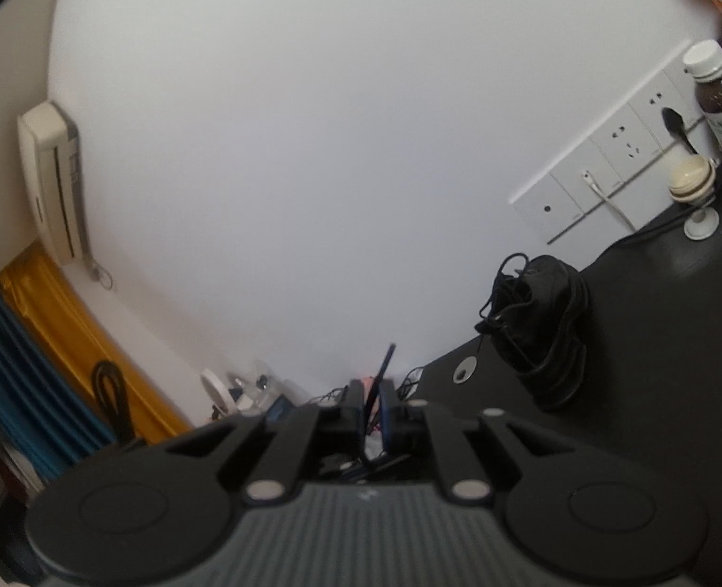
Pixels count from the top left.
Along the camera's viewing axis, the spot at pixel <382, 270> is 68.2 cm out.
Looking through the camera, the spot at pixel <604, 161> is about 37.5 cm away.
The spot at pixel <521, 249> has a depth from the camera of 52.5 cm.
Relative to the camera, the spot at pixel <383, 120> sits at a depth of 49.8 cm.
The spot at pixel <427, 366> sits 76.2 cm from the camera.
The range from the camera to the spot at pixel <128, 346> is 138.4 cm.
